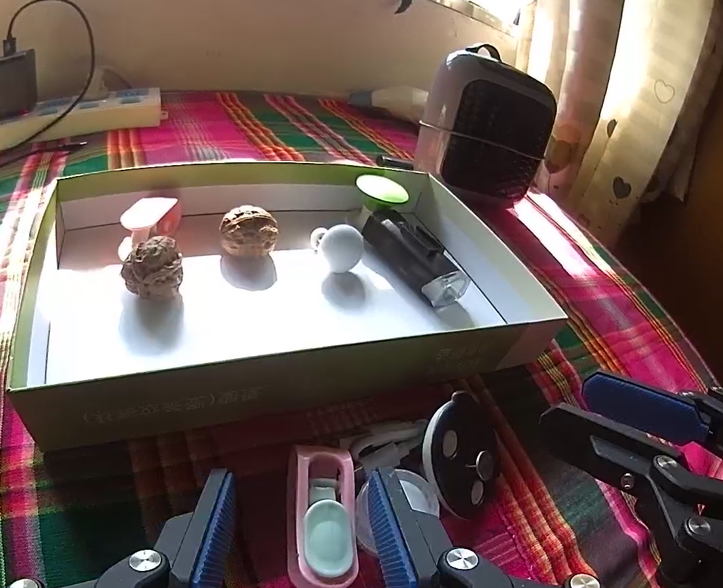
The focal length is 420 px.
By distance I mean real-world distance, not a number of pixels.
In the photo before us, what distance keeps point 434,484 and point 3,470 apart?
151 millimetres

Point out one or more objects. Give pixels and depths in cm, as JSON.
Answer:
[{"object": "pink case", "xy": [322, 523], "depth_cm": 10.4}, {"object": "box", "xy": [234, 385], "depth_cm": 12.5}]

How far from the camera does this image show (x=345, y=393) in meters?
0.16

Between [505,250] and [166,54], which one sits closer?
[505,250]

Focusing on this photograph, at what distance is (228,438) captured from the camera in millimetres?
136

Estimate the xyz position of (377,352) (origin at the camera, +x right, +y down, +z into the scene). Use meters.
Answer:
(0.006, 0.020, 0.146)

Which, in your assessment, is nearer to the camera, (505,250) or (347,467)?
(347,467)

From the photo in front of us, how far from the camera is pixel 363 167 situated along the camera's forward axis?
0.27 m

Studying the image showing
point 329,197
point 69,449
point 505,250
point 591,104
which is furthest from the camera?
point 591,104

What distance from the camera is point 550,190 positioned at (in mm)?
526

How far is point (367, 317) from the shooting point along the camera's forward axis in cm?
20.6

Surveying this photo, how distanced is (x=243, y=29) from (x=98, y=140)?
261 mm

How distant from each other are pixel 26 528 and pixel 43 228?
0.13 m

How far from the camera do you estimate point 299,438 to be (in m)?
0.14

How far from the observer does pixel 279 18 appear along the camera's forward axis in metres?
0.46

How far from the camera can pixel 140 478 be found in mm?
114

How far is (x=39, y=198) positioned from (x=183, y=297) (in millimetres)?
157

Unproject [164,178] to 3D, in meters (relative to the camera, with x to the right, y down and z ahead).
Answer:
(-0.106, -0.068, 0.210)
